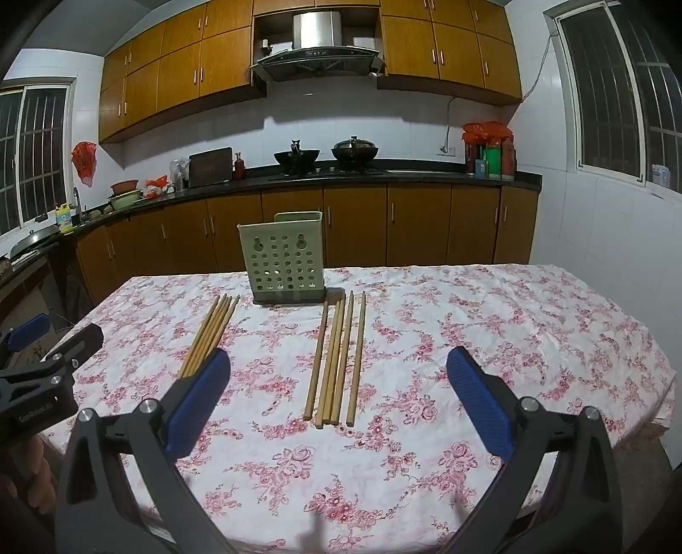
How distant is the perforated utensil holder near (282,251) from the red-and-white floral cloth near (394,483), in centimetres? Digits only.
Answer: 35.0
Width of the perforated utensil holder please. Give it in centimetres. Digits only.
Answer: 12.9
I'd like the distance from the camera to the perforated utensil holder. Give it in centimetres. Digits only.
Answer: 40.6
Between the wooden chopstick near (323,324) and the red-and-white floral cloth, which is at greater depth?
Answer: wooden chopstick
